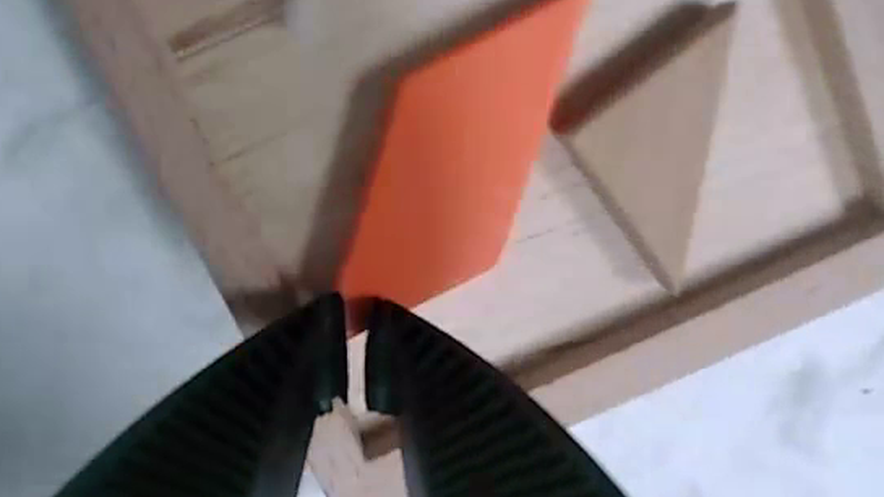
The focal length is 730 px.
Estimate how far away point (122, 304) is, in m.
0.134
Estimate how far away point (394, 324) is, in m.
0.118
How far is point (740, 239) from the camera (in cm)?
13.2
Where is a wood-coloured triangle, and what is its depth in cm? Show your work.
Position in the image: (641, 143)
Edge pixels: (571, 120), (707, 148)
Size in pixels = sqrt((707 - 571)**2 + (148 - 120)**2) = 139 px
Physical size ~ 2.4 cm
Depth = focal length * physical size / size in pixels = 730 * 2.4 / 139 = 12.6 cm
